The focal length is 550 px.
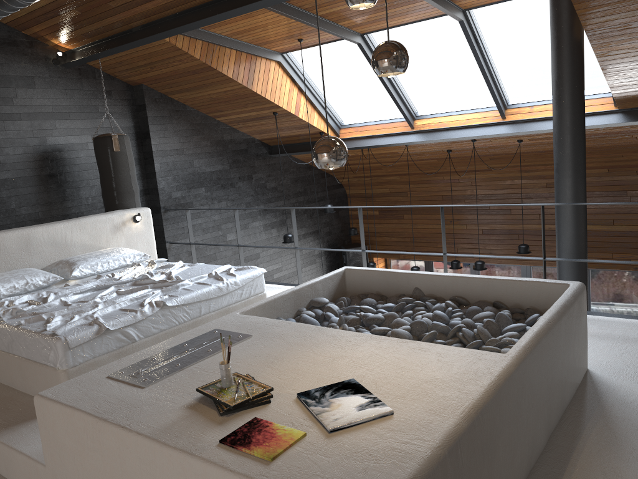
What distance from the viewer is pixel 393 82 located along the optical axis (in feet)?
24.2

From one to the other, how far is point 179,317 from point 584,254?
3834mm

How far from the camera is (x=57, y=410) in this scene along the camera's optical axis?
2448 millimetres

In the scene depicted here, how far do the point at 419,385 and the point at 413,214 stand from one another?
335 inches

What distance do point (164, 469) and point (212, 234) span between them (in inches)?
261

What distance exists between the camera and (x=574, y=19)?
195 inches

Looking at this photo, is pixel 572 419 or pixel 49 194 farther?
pixel 49 194

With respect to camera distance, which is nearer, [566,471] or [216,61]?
[566,471]

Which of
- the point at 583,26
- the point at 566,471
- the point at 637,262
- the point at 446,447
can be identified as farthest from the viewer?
the point at 583,26

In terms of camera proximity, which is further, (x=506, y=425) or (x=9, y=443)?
(x=9, y=443)

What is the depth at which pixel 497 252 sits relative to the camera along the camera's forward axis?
9758 mm

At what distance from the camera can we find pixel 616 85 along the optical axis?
227 inches

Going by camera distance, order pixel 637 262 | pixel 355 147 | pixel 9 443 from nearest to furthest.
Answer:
pixel 9 443, pixel 637 262, pixel 355 147

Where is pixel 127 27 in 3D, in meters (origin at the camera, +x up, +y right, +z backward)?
(2.25, -2.04, -5.89)

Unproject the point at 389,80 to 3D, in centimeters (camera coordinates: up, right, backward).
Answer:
(210, 94, -733)

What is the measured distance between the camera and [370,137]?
329 inches

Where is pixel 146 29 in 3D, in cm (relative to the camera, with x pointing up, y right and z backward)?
(219, -182, -581)

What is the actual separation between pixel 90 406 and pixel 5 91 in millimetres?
5181

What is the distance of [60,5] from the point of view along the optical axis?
561cm

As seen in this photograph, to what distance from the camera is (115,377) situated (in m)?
2.66

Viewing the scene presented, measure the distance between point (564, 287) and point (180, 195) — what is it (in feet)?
19.0

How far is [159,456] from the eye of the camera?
2014 millimetres

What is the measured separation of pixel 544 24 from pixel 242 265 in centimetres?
446
